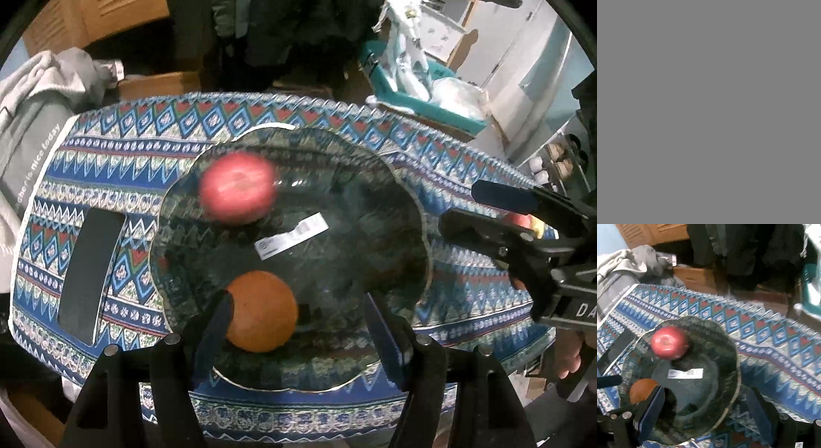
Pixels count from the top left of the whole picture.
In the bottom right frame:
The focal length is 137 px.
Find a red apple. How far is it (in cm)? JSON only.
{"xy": [668, 343], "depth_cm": 24.0}
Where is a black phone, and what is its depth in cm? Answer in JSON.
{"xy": [615, 347], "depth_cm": 34.5}
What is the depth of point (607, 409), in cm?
24.4
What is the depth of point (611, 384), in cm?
17.1
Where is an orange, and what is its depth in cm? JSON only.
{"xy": [642, 389], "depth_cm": 20.9}
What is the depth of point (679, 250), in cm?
73.0
